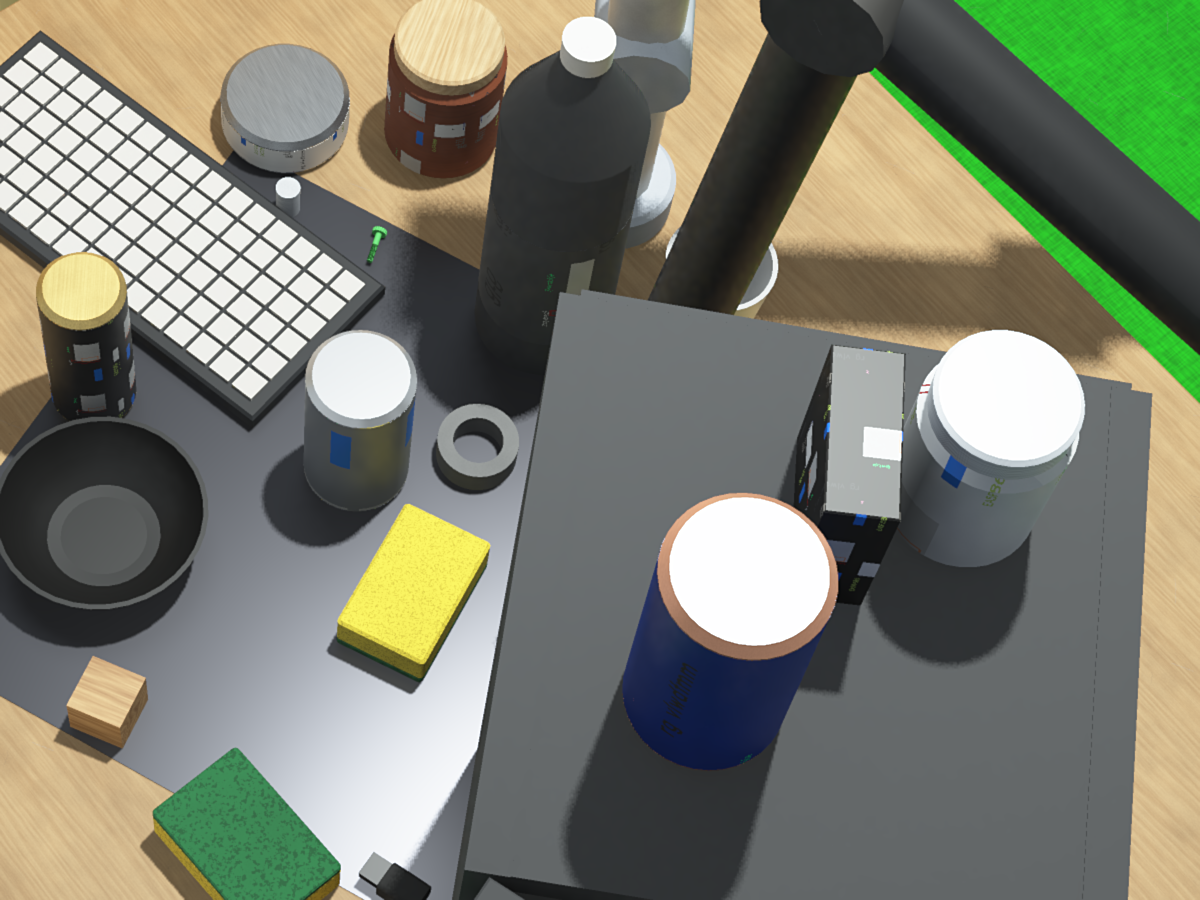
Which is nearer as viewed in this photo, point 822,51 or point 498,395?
point 822,51

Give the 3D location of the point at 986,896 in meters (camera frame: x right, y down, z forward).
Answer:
(0.151, 0.174, 1.075)

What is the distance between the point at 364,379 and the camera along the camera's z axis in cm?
163.2

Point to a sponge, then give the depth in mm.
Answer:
(244, 837), 1591 mm

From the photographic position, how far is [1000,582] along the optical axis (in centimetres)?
113.8

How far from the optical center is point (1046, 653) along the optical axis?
3.691ft

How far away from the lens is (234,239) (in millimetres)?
1788

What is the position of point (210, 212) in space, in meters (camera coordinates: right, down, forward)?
(-0.253, -0.155, 1.795)

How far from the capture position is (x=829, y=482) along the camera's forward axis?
1.058m

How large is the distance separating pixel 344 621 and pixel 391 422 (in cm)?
12.7

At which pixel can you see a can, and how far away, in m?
[87, 336], 1.627 m

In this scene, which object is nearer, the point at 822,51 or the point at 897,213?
the point at 822,51

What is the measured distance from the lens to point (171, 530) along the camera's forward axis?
5.573ft

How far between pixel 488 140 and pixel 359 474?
27.5 cm

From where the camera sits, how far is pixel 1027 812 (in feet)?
3.586

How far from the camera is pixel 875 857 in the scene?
107.8cm

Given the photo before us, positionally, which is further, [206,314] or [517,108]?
[206,314]

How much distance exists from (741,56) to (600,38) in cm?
40.1

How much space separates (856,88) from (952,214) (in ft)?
0.382
